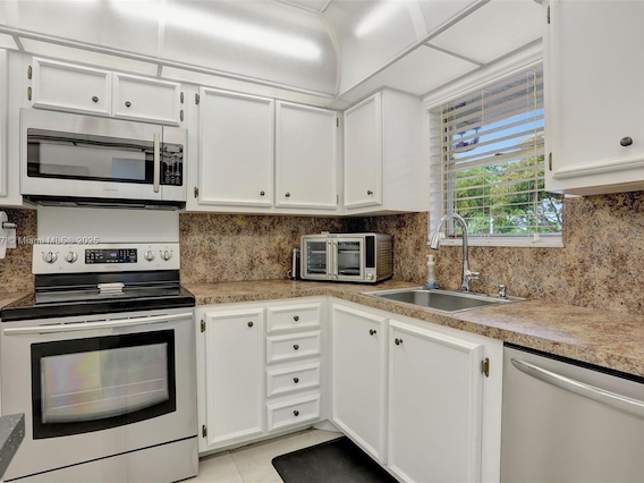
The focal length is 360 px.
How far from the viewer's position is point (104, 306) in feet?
5.34

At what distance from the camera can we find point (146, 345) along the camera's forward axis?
171 centimetres

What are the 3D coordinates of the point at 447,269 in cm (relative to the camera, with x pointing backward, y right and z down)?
(-223, 77, 17)

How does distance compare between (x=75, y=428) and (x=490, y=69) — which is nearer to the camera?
(x=75, y=428)

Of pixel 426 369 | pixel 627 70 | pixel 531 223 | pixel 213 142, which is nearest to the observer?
pixel 627 70

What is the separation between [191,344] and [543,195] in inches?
75.2

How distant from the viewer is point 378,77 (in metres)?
2.10

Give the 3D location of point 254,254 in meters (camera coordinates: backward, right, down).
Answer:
(-2.61, -0.49, 0.09)

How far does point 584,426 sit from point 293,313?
4.59 feet

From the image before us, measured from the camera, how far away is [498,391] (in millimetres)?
1259

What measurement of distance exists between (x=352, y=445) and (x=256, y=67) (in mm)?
2317

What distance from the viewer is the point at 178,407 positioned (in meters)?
1.78

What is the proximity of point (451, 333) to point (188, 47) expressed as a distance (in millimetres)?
1968

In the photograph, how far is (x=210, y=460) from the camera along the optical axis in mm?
1962

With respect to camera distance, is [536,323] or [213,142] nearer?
[536,323]

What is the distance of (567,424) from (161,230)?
2231mm

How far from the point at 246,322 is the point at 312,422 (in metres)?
0.76

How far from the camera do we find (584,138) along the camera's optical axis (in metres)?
1.29

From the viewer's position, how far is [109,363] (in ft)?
5.39

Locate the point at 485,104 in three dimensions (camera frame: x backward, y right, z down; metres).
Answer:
(-2.09, 0.94, -0.79)

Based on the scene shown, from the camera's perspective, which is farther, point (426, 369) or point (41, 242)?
point (41, 242)

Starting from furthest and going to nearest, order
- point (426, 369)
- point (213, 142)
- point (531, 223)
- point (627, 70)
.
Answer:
point (213, 142)
point (531, 223)
point (426, 369)
point (627, 70)

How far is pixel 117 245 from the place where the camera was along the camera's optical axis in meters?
2.11
